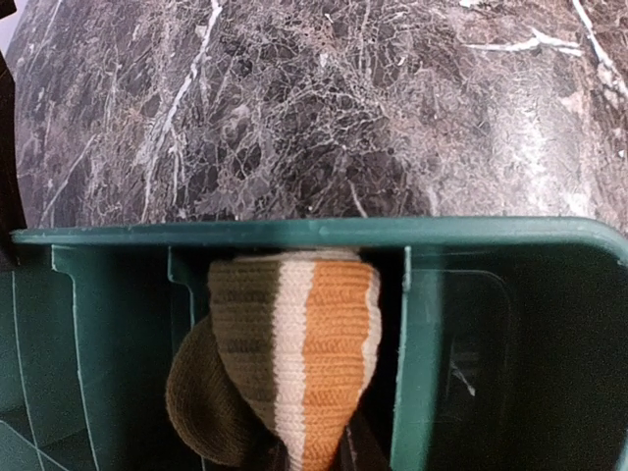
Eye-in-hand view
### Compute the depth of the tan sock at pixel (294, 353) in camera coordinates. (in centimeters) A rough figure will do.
7 cm

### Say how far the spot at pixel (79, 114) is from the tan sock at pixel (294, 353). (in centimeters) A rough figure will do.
25 cm

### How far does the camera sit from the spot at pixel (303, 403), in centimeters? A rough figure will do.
7 cm

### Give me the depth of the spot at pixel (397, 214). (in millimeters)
145 mm

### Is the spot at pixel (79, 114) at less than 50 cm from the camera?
Yes

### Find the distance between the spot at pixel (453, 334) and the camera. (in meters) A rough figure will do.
0.13 m

